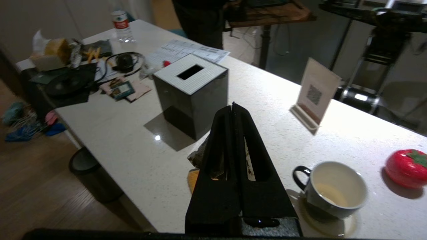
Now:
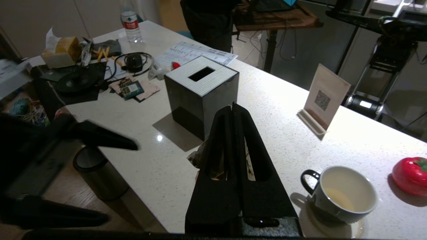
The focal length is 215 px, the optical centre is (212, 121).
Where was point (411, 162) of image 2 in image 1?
[403, 155]
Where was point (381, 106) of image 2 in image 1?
[377, 99]
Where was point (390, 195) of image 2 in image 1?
[383, 189]
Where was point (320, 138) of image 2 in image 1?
[313, 133]
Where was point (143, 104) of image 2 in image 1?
[135, 105]
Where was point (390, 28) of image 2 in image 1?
[383, 19]
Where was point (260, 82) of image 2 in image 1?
[252, 78]
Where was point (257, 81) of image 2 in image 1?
[249, 78]
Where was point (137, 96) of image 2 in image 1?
[128, 96]
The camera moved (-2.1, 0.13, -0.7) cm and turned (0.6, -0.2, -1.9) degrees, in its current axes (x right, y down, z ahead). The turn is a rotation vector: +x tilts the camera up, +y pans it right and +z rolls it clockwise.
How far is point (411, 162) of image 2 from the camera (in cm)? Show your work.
Match in image 1: (403, 155)
Lens distortion: too large to triangulate
Depth by eye ~ 43.8 cm
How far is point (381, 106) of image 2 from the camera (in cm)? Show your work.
Match in image 1: (377, 99)
Lens distortion: too large to triangulate
Depth by eye ~ 116.8 cm
